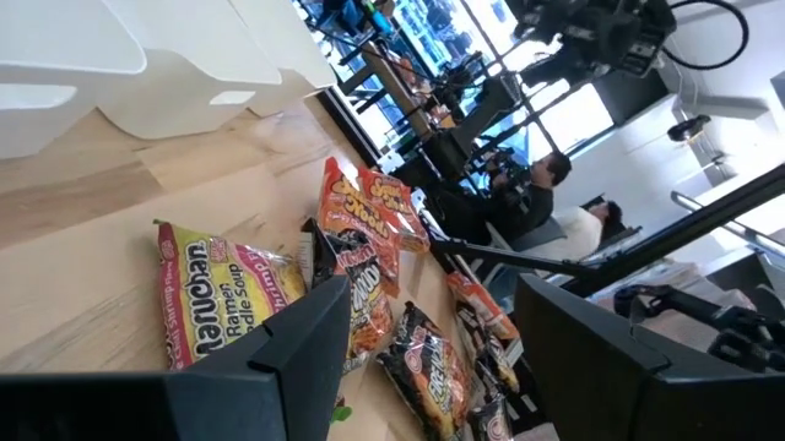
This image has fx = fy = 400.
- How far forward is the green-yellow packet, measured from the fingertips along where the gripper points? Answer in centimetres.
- ~11.5 cm
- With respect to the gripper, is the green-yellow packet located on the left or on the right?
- Left
